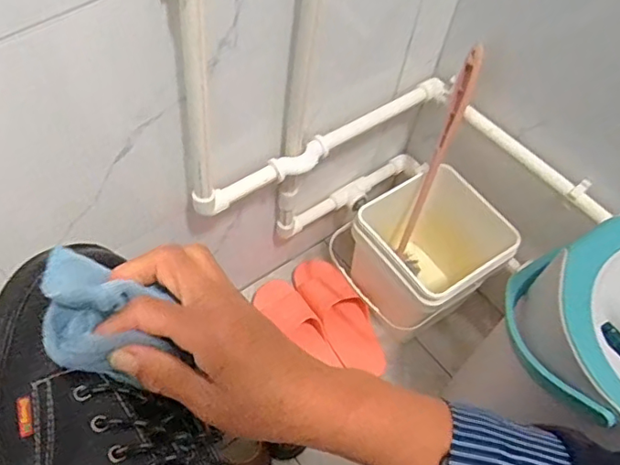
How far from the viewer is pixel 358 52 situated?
0.885 m

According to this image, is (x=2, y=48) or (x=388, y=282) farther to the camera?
(x=388, y=282)

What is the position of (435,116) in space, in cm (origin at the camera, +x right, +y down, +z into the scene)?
(19.0, -17.0, 94.1)

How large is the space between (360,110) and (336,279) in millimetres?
275

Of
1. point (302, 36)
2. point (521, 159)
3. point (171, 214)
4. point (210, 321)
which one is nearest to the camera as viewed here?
point (210, 321)

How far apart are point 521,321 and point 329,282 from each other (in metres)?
0.401

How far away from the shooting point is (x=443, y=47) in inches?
34.07

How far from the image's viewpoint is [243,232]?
3.151 ft

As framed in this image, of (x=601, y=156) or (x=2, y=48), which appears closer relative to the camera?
(x=2, y=48)

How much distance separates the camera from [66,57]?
0.494 meters

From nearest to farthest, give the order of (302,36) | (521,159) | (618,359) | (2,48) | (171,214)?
(2,48) → (618,359) → (302,36) → (171,214) → (521,159)

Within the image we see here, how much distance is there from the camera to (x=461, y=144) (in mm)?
903

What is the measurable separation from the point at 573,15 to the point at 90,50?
0.593m

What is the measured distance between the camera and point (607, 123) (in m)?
0.820

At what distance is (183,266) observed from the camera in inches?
12.39

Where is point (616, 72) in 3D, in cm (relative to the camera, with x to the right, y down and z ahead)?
(36.8, -18.3, 76.2)

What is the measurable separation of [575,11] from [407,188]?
1.010 ft

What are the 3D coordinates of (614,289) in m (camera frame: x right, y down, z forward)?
(0.293, 0.061, 0.568)

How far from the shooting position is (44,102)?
0.505 meters

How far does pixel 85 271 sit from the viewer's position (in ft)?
1.061

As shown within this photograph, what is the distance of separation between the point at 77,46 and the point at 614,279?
53.9cm

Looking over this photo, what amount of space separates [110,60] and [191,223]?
258 mm

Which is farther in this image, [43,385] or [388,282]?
[388,282]
